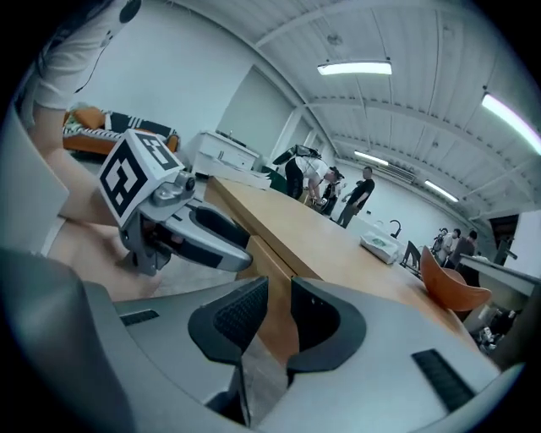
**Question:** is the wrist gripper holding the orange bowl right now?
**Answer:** No, the orange bowl is sitting off to the right, not in the gripper.

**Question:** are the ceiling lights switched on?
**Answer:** Yes, the ceiling lights are on.

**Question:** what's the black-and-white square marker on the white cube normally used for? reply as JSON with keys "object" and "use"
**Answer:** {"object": "black-and-white square marker", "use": "letting a camera track position and orientation"}

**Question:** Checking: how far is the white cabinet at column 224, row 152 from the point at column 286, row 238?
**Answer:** distance from the white cabinet at column 224, row 152 to the point at column 286, row 238 is roughly 2.10 meters

